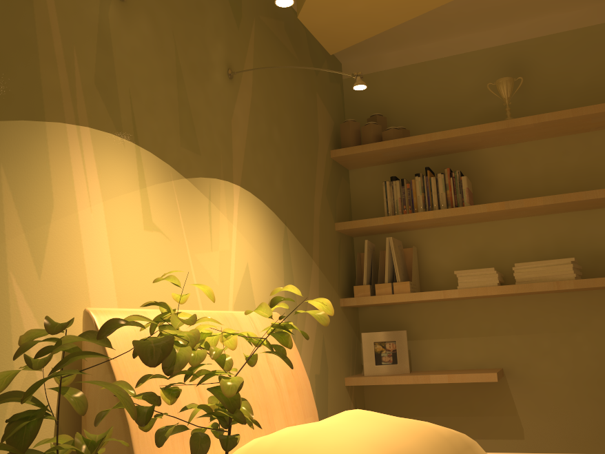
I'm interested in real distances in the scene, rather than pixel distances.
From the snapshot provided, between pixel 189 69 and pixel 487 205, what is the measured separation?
1.60m

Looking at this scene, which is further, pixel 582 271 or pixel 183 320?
pixel 582 271

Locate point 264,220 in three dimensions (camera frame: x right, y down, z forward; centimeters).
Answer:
(-15, -2, 245)

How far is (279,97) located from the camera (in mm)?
2746

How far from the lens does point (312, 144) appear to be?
10.1 feet

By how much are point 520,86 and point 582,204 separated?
0.77 metres

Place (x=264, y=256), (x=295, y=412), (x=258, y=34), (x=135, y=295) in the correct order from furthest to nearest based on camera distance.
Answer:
(x=258, y=34) → (x=264, y=256) → (x=295, y=412) → (x=135, y=295)

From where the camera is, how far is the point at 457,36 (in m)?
3.41

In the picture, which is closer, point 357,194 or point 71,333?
point 71,333

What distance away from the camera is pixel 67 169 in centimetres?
150

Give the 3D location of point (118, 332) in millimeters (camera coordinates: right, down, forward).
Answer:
(-435, 249, 1458)

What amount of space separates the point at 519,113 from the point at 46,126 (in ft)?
8.28

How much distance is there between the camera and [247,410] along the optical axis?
114 centimetres

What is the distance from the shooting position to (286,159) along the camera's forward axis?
274cm

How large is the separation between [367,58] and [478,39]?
644mm

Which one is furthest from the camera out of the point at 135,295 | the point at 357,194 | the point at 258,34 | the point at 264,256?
the point at 357,194

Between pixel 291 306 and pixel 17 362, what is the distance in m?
1.41

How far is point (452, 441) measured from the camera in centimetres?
168

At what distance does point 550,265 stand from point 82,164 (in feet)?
7.13

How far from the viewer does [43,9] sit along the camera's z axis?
1486 mm

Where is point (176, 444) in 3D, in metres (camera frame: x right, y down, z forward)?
(-0.30, 0.51, 1.46)

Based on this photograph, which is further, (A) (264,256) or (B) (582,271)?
(B) (582,271)

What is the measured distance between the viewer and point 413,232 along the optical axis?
11.0 feet
